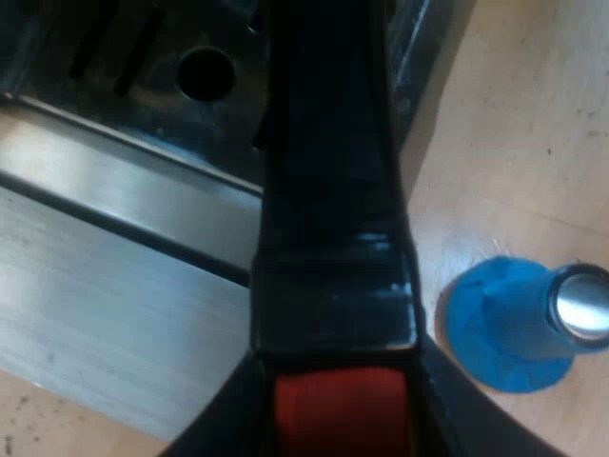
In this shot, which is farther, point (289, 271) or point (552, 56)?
point (552, 56)

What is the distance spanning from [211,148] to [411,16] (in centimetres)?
7.9

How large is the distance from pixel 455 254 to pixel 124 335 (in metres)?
0.13

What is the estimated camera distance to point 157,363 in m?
0.17

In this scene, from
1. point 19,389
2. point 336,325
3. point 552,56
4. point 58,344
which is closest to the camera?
point 336,325

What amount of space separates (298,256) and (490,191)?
0.546 feet

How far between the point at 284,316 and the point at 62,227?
11.7cm

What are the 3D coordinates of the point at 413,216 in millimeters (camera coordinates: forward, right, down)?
(236, 42, -11)

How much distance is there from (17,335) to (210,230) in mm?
64

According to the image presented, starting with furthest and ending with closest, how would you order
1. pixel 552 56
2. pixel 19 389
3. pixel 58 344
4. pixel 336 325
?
pixel 552 56, pixel 19 389, pixel 58 344, pixel 336 325

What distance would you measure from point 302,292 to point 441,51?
13.7cm

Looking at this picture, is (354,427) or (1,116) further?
(1,116)

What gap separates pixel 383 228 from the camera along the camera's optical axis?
93 millimetres

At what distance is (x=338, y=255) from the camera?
92mm

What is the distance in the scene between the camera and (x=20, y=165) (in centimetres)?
18.2

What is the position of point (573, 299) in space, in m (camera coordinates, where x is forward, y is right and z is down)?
(0.161, 0.072, 0.016)

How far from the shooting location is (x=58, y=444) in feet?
0.71

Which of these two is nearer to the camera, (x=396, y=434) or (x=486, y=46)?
(x=396, y=434)

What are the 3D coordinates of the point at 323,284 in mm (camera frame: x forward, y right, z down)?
(90, 2, 6)

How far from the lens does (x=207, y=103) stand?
18.5cm

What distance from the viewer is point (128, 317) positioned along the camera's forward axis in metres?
0.17

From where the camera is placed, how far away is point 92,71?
187mm

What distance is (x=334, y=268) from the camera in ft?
0.30
